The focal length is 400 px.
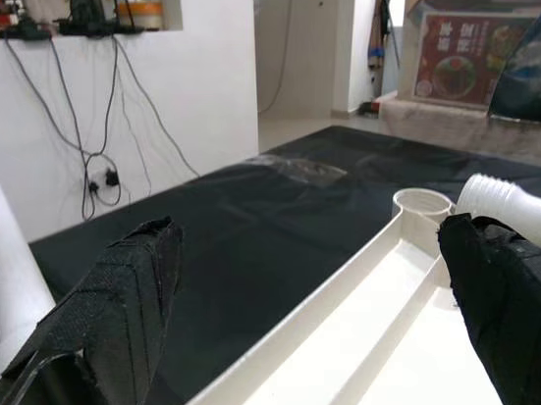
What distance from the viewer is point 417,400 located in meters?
0.213

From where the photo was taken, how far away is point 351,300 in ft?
0.901

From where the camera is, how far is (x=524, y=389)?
72 mm

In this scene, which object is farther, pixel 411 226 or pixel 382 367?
pixel 411 226

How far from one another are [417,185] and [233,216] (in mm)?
236

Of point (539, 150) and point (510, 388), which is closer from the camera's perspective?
point (510, 388)

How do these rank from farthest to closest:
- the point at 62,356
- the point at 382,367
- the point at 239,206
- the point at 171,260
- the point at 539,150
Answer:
1. the point at 539,150
2. the point at 239,206
3. the point at 382,367
4. the point at 171,260
5. the point at 62,356

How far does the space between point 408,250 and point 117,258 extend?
0.978 feet

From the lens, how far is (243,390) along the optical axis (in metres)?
0.207

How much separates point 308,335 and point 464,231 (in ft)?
0.569

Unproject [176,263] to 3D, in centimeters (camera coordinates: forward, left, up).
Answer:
(9.7, 2.3, -1.5)

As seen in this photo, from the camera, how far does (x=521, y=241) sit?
0.081 metres

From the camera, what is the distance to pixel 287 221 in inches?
16.56

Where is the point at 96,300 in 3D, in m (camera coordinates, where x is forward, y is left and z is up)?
(0.066, 0.029, -0.016)

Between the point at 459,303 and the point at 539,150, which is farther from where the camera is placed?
the point at 539,150

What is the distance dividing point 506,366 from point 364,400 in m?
0.154

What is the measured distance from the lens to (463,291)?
0.090 metres

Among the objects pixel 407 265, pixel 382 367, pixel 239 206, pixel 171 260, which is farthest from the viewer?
pixel 239 206

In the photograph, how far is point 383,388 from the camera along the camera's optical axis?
0.219 meters

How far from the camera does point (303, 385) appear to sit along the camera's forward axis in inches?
8.54

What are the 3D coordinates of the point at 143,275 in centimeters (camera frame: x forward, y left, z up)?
(7.8, 2.5, -1.4)

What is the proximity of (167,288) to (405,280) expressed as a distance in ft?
0.804

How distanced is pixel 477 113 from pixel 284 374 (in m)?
0.794
